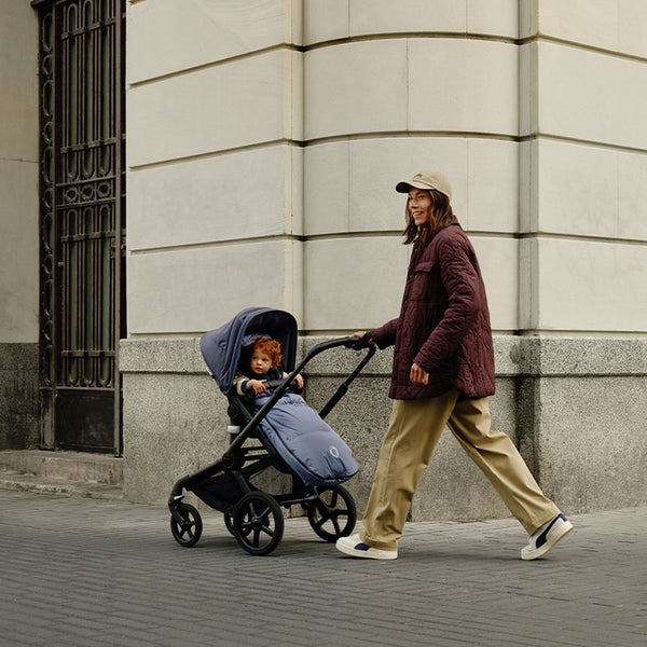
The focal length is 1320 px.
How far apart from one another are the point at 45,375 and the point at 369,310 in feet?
15.5

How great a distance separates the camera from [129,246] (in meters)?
10.5

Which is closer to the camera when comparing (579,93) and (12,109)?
(579,93)

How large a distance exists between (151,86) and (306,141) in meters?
1.65

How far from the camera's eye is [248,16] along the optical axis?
9516 millimetres

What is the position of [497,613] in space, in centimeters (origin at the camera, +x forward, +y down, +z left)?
(563, 123, -74)

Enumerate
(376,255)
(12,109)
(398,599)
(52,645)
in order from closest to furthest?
(52,645) → (398,599) → (376,255) → (12,109)

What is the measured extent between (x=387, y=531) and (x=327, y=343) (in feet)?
3.51

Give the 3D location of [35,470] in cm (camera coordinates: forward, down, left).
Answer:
(1184, 132, 258)

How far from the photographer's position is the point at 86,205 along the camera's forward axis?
11.9 meters

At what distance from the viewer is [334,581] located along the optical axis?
644 centimetres

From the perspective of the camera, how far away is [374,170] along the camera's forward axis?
8.96 meters

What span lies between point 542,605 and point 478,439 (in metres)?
1.51

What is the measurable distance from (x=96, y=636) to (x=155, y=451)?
4.84 meters

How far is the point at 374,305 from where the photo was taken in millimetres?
8961

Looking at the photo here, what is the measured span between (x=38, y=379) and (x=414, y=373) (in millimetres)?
6545

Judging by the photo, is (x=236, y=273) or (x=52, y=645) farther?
(x=236, y=273)

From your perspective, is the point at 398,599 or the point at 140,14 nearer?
the point at 398,599

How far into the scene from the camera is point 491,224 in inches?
356

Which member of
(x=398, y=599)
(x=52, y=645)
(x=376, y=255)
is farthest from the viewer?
(x=376, y=255)

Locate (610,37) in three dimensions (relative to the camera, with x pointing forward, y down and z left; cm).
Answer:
(956, -207, -208)

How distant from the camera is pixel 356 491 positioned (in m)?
8.91

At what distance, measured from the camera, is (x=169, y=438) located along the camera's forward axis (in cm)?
990
